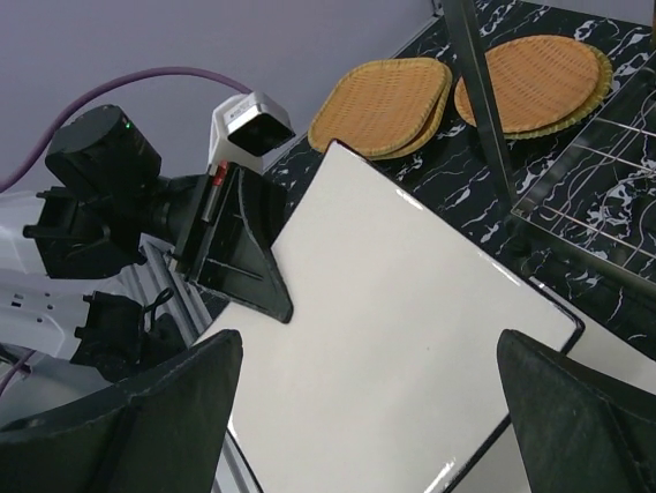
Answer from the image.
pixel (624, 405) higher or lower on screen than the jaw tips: lower
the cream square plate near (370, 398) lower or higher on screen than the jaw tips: lower
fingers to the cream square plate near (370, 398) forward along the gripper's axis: 0.041 m
